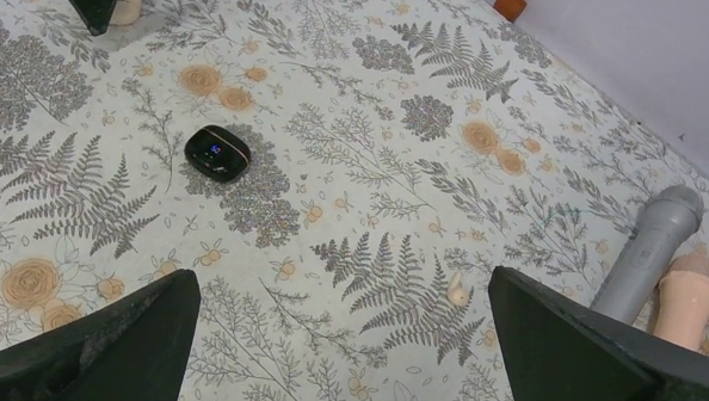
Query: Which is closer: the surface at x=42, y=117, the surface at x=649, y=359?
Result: the surface at x=649, y=359
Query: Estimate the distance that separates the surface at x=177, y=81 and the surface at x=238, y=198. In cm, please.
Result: 14.1 cm
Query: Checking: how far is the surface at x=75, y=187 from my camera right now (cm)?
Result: 42.0 cm
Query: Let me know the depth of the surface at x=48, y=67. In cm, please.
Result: 47.4 cm
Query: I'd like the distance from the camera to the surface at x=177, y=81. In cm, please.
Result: 49.6 cm
